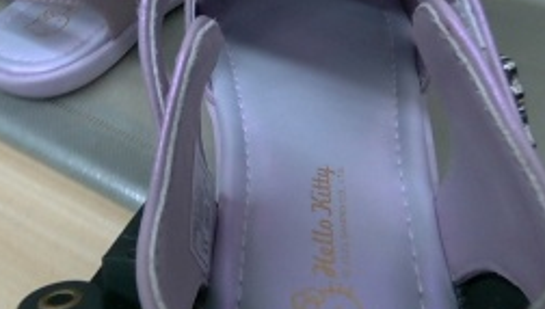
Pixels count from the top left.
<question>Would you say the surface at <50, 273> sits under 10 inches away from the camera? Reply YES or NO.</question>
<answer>YES</answer>
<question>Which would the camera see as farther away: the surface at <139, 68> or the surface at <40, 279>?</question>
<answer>The surface at <139, 68></answer>
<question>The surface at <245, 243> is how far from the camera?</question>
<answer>3.5 inches</answer>
